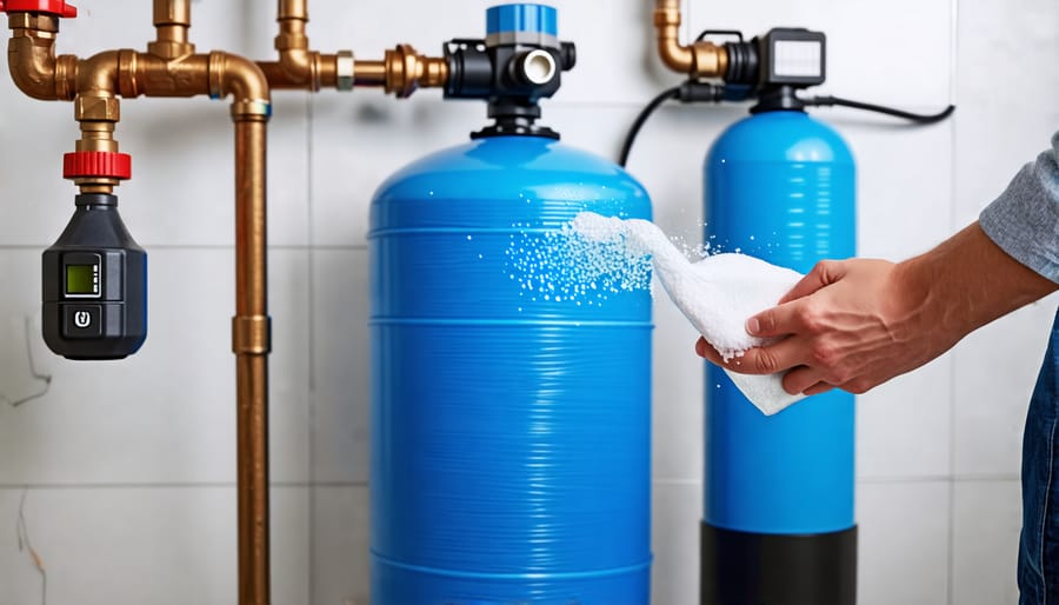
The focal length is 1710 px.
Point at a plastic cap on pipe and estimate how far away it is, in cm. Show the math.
Pixel: (97, 165)
Edge pixels: (62, 165), (131, 165)
Apparent span = 131 - 62 = 69 px
Physical span ~ 6.8 cm
Distance = focal length * physical span / apparent span = 1710 * 6.8 / 69 = 168.5 cm
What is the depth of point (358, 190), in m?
1.926
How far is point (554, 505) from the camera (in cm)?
166.6
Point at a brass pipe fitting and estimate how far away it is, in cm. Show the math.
Pixel: (403, 72)
Edge pixels: (353, 74), (447, 70)
Apparent span = sqrt((447 - 353)**2 + (74 - 70)**2) = 94 px
Physical span ~ 10.1 cm
Distance = focal length * physical span / apparent span = 1710 * 10.1 / 94 = 183.7 cm
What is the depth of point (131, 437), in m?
1.917
